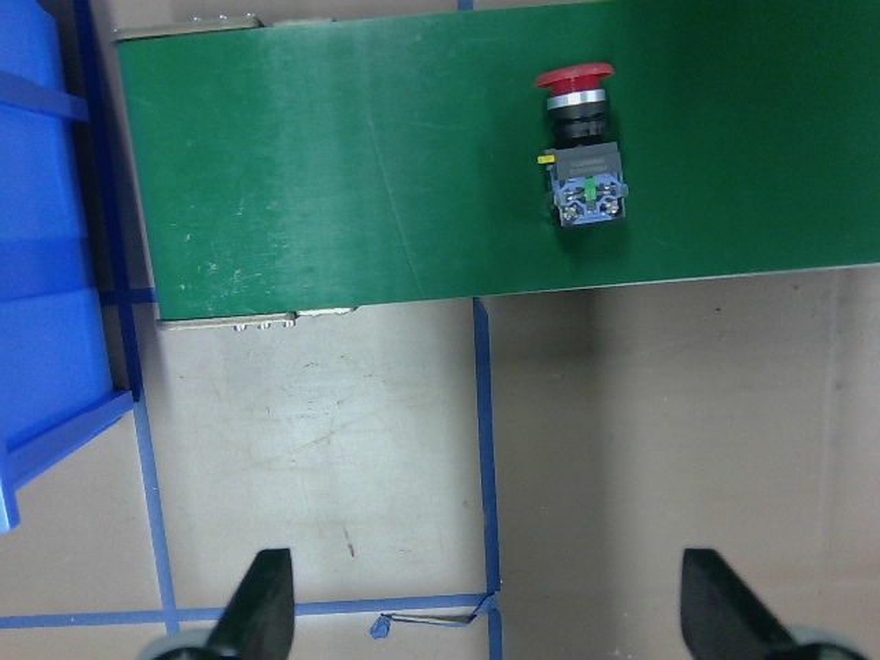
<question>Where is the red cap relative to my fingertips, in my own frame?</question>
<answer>right by 52 millimeters / up by 167 millimeters / forward by 185 millimeters</answer>
